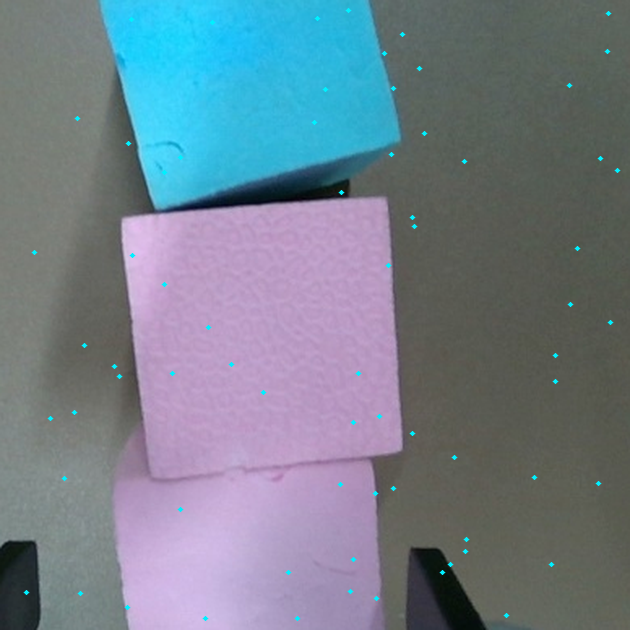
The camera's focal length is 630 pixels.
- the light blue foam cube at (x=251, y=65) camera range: 139 mm.
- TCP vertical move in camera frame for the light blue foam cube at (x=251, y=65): Up.
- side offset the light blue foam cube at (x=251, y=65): Right by 8 mm.
